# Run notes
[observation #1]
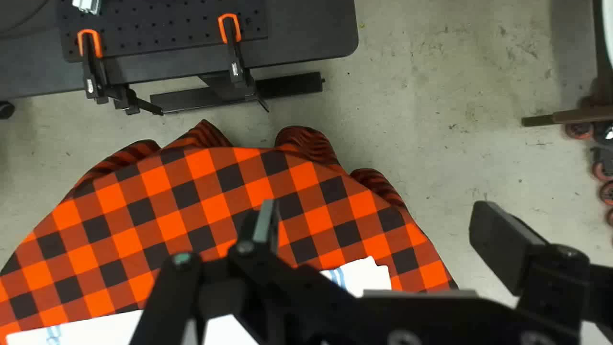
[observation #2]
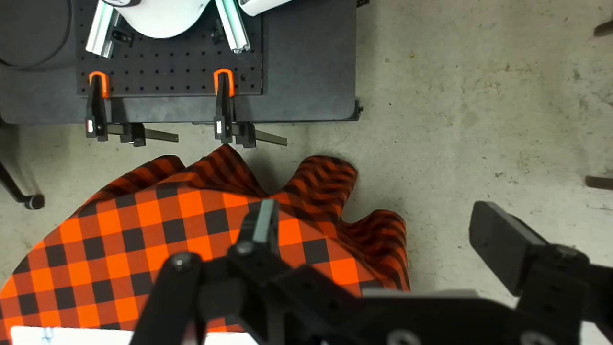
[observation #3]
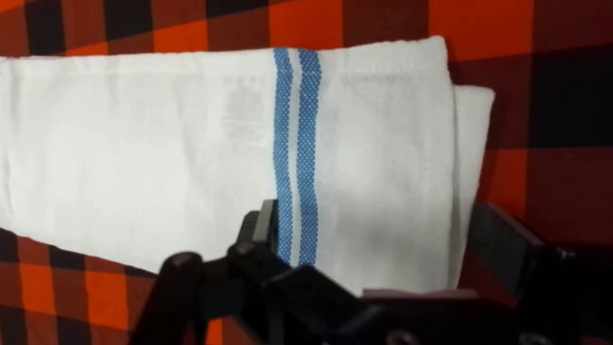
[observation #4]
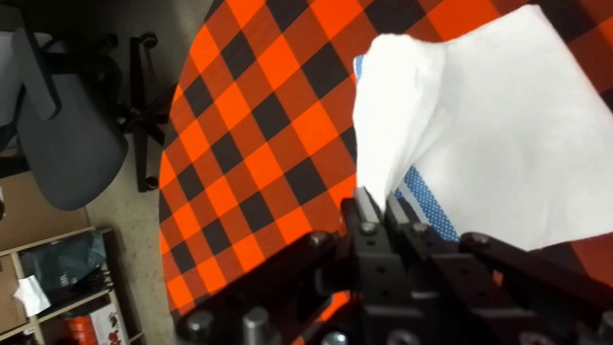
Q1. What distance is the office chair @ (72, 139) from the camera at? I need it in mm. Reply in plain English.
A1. Looks like 1073 mm.

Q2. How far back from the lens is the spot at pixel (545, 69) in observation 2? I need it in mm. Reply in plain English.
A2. It's 1199 mm away.

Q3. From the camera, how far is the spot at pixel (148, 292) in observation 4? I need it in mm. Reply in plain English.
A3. The spot at pixel (148, 292) in observation 4 sits about 1817 mm away.

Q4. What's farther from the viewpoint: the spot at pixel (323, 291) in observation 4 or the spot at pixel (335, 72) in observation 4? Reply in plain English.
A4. The spot at pixel (335, 72) in observation 4.

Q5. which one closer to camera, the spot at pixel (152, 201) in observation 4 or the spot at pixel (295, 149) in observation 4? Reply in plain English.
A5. It's the spot at pixel (295, 149) in observation 4.

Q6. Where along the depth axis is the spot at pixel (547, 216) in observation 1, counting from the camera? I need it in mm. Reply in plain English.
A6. Depth: 1375 mm.

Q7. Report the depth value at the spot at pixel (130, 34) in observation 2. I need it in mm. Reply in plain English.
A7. Depth: 542 mm.

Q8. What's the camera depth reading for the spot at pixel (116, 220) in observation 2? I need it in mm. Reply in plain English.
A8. 640 mm, roughly.

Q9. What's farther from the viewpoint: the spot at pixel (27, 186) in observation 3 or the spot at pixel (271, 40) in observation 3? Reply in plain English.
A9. The spot at pixel (27, 186) in observation 3 is deeper.

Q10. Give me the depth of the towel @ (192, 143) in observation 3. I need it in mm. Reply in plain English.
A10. About 211 mm from the camera.

